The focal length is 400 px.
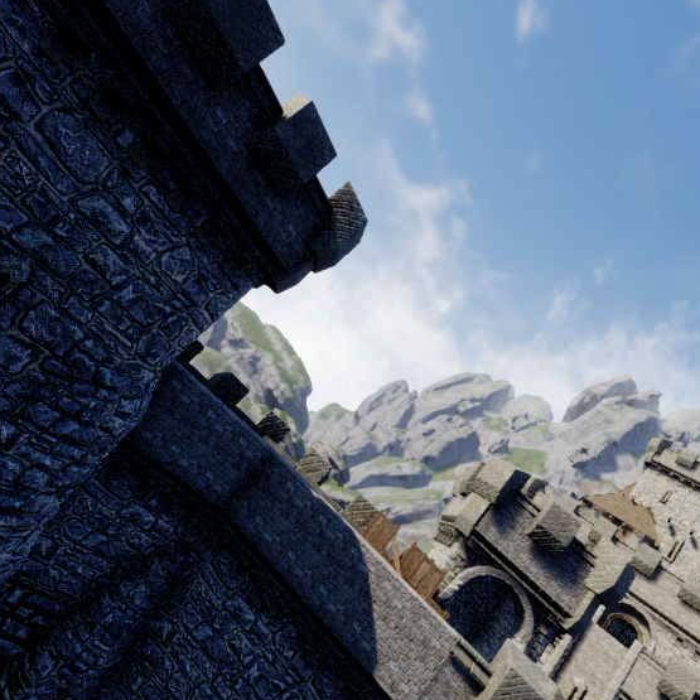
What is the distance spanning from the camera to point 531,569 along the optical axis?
1664 centimetres

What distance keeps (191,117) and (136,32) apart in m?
1.51

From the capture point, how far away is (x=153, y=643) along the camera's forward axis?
13.2m

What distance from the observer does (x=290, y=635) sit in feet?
42.9

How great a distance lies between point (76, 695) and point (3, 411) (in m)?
9.49

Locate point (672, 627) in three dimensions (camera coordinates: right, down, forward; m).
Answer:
(21.66, 18.60, 26.96)

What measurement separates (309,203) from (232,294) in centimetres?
315

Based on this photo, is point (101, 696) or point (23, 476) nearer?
point (23, 476)

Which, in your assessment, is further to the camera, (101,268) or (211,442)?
(211,442)

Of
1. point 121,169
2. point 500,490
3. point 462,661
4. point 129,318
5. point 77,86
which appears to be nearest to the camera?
point 77,86

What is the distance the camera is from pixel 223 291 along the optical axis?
10602 mm

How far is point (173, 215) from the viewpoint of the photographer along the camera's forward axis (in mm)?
9201

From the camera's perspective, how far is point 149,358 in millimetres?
10030

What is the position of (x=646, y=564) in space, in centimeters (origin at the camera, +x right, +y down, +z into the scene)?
(2143, 1549, 2908)

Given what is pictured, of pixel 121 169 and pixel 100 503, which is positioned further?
pixel 100 503

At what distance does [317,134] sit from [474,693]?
16111mm

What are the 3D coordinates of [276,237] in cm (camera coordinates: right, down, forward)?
(-189, -291, 1044)

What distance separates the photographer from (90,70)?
24.5ft

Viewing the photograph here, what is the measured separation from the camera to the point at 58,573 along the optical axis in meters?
12.4

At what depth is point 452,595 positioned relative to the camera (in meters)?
16.6

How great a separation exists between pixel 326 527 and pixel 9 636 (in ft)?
32.1

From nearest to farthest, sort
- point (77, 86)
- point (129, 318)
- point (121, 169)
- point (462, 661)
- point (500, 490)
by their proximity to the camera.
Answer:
point (77, 86) < point (121, 169) < point (129, 318) < point (462, 661) < point (500, 490)

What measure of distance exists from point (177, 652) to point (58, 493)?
7.36 meters
